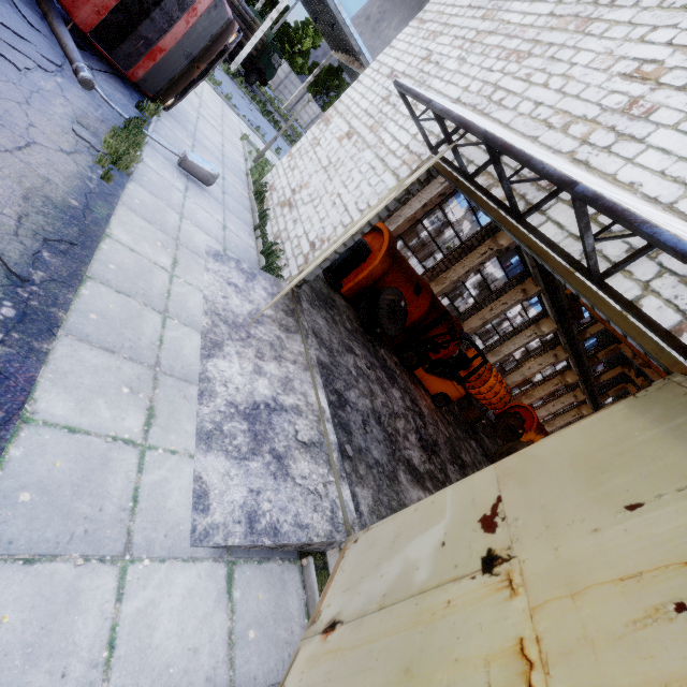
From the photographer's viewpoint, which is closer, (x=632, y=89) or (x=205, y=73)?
(x=632, y=89)

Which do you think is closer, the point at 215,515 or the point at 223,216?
the point at 215,515

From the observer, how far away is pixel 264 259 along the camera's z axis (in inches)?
332

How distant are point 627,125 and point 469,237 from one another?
12303 millimetres

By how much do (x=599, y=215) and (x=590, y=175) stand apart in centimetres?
51

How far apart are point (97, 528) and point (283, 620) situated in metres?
2.05

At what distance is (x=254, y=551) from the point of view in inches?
145

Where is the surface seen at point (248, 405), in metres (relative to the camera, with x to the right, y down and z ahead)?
(-1.32, 0.86, 4.77)

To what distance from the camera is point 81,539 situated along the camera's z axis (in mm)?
2590

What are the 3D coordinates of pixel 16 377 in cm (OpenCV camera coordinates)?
(-275, 28, 288)

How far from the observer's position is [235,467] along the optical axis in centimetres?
401

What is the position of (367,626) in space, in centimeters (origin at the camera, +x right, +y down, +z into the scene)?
(19, 218, 264)

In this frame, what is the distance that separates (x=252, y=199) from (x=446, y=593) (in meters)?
10.9

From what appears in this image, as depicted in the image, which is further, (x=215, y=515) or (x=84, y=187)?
(x=84, y=187)

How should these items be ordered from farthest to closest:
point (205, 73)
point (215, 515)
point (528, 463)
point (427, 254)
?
point (427, 254)
point (205, 73)
point (215, 515)
point (528, 463)

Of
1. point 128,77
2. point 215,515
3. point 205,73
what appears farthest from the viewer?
point 205,73

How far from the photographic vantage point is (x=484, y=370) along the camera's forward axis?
17.0 meters

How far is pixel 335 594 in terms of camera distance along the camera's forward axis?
334 centimetres

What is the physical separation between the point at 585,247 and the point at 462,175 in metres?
3.17

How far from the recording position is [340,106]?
10.8m

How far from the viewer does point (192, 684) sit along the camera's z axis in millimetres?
2604

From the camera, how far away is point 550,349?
25266mm

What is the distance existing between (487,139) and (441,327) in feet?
33.7
